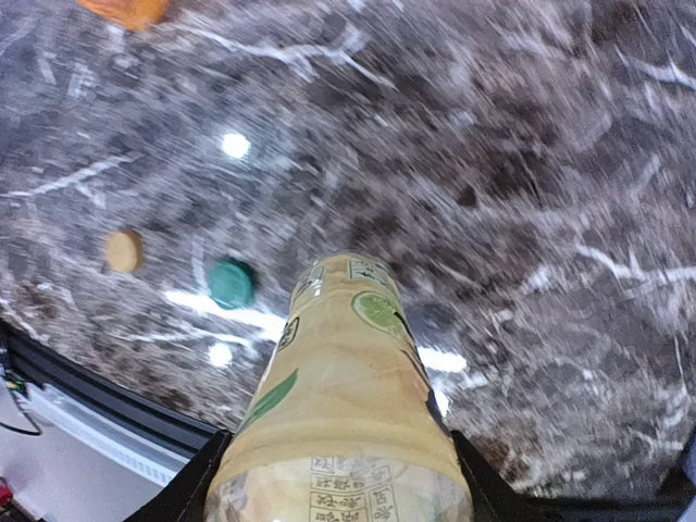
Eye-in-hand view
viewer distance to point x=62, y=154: 0.310 metres
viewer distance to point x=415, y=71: 0.233 metres
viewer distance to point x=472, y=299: 0.251 metres
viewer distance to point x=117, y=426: 0.353 metres
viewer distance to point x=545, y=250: 0.234 metres
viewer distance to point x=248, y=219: 0.276 metres
